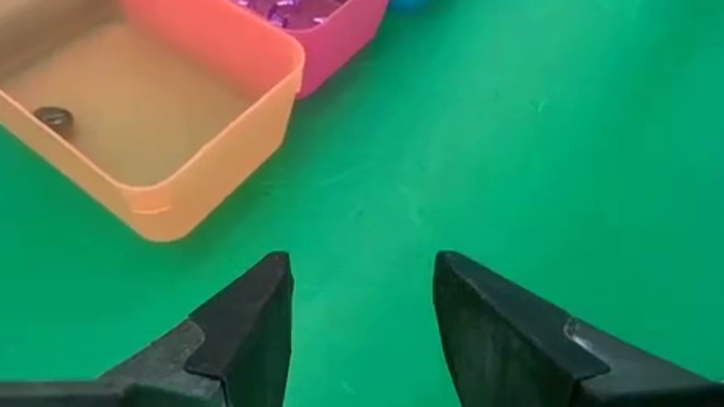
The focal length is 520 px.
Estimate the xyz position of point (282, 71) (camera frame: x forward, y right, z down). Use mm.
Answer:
(310, -49, -80)

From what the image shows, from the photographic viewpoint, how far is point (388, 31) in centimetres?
41.9

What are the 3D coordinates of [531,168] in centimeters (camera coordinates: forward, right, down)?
(36.3, 11.3, -2.4)

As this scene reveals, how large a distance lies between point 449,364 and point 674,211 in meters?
0.324

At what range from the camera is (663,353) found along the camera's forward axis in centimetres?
30.4

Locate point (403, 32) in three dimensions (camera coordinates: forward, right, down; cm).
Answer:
(42.0, 3.2, -13.8)

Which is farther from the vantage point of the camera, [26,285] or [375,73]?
[375,73]

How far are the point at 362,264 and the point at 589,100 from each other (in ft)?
0.760

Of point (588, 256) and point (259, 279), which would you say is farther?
point (588, 256)

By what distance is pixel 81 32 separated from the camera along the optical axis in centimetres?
36.2

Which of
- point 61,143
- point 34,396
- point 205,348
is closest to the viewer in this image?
point 34,396

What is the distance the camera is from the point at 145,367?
0.060 metres

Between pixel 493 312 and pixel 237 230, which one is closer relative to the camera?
pixel 493 312

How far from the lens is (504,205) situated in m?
0.342

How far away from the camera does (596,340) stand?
0.235ft

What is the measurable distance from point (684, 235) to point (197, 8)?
34.4cm

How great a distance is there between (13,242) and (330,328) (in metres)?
0.184

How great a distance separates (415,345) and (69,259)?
7.67 inches

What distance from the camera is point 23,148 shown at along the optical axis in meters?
0.308

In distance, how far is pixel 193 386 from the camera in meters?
0.056

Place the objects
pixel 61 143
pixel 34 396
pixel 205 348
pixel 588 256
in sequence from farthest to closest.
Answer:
1. pixel 588 256
2. pixel 61 143
3. pixel 205 348
4. pixel 34 396

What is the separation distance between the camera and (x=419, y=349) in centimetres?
28.2

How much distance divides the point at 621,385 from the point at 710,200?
1.231 ft
